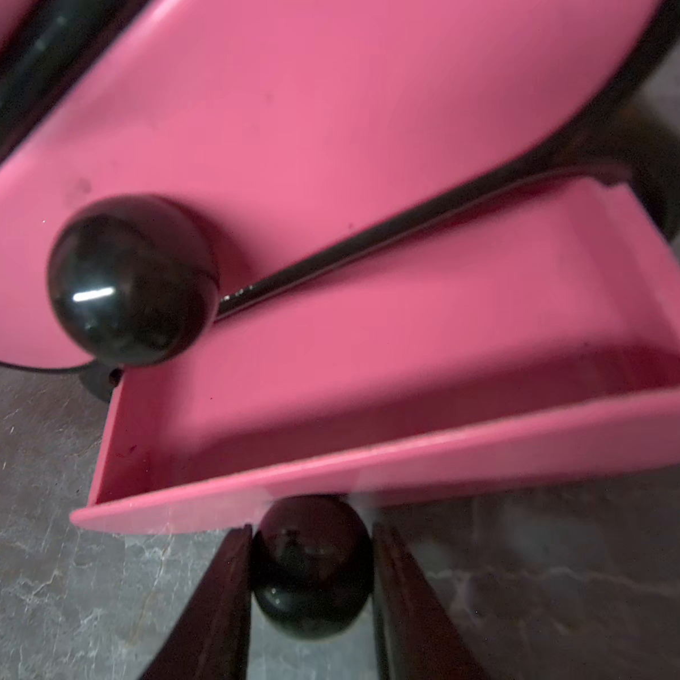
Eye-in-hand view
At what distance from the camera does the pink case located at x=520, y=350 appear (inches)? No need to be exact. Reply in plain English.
4 in from the camera.

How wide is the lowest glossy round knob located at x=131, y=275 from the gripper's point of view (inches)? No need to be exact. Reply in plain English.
Probably around 1 in.

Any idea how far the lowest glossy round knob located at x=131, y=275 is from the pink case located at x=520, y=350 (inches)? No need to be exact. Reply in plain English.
My estimate is 4 in.

